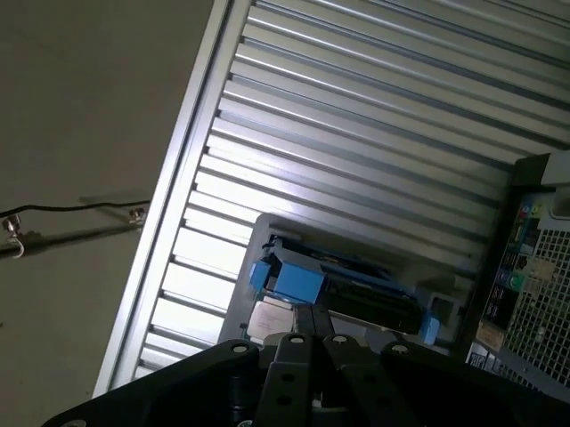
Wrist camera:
Query: Of pixel (38, 342) and pixel (305, 181), which one is farther from the camera?
Result: pixel (38, 342)
Query: does pixel (256, 153) exceed 70 centimetres in distance from the camera
True or false?
Result: false
Query: Depth check: which is nearer the camera, pixel (89, 327) or pixel (248, 145)?
Result: pixel (248, 145)
Query: How far is it from pixel (38, 342) over to pixel (414, 89)? Round it.
Result: 145 centimetres
Query: How far is pixel (89, 327) away from pixel (217, 199)? Round it.
Result: 113 centimetres
Query: the depth at pixel (217, 199)? Round it.
Result: 37 centimetres
Query: Find the distance between pixel (414, 89) and the camera. Round it.
Result: 36 centimetres
